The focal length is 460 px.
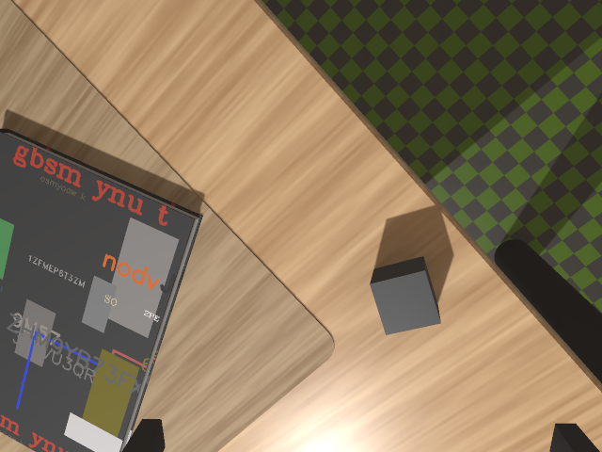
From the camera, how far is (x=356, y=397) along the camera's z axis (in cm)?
28.8

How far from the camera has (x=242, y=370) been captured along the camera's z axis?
30.2cm

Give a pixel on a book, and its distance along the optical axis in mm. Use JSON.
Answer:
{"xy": [81, 297], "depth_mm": 306}

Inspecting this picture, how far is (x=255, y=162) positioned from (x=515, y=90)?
3.309ft

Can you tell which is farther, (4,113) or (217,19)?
(4,113)

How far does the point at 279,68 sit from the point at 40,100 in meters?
0.161

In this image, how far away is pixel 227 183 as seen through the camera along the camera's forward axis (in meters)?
0.281

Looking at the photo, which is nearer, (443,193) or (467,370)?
(467,370)

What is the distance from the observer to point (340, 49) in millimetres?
1158

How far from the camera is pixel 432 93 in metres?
1.128

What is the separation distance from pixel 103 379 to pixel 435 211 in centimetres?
24.3

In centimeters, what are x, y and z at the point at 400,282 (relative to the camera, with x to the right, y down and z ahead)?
(5.1, 2.9, 23.9)

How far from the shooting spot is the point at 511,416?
268mm

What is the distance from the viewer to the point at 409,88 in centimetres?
113.8

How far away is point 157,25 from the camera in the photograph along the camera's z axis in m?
0.273

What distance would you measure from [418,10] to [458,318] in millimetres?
1027

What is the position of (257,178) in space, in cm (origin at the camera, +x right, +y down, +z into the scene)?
(-2.6, -2.8, 27.6)

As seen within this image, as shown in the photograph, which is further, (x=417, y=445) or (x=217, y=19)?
(x=417, y=445)

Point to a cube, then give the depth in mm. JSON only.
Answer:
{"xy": [404, 296], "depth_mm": 239}
